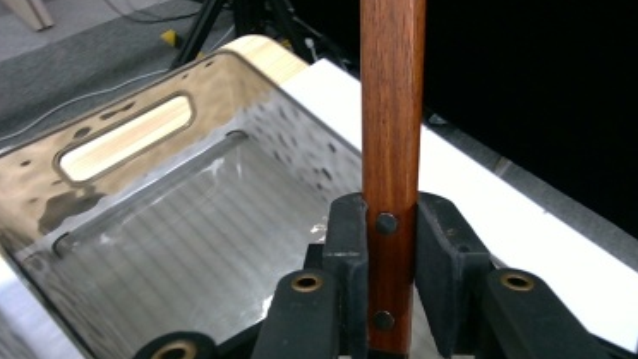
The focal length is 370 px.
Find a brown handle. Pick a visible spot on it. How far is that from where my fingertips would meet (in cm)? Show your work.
Where the fingertips would meet: at (389, 222), depth ≈ 11.4 cm
Brown handle: at (391, 9), depth ≈ 8.0 cm
Forward = object depth - fingertip depth = 8.0 - 11.4 = -3.4 cm
Right of the fingertips ≈ -0.2 cm
Down from the fingertips ≈ -4.8 cm
Total distance = √(forward² + right² + down²) = √((-3.4)² + (-0.2)² + (-4.8)²) = 5.9 cm
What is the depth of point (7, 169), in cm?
18.1
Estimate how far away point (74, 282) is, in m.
0.220
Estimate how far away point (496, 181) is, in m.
0.322
